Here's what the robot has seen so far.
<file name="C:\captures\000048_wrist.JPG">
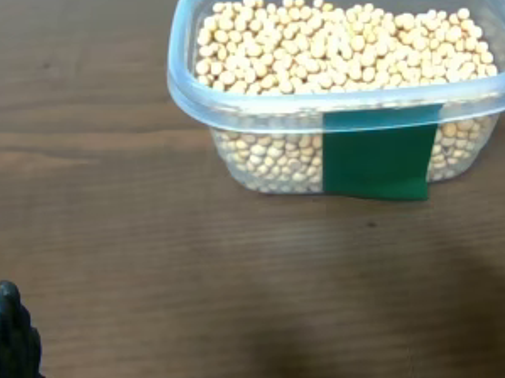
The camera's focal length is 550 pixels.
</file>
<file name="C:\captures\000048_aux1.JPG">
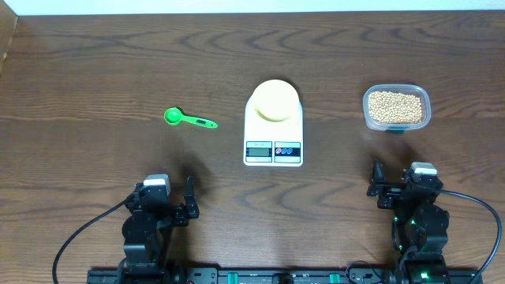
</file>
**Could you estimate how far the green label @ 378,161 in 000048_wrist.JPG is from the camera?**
9.2 inches.

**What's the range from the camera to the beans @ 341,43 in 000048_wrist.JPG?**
10.2 inches.

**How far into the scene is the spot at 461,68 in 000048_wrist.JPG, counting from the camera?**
9.6 inches.

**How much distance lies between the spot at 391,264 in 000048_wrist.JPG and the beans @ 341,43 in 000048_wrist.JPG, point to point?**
4.2 inches.

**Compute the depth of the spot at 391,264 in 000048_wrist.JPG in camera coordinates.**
9.3 inches.

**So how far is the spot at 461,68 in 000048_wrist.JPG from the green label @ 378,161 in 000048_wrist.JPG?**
2.5 inches.

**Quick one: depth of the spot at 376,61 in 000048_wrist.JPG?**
9.9 inches.

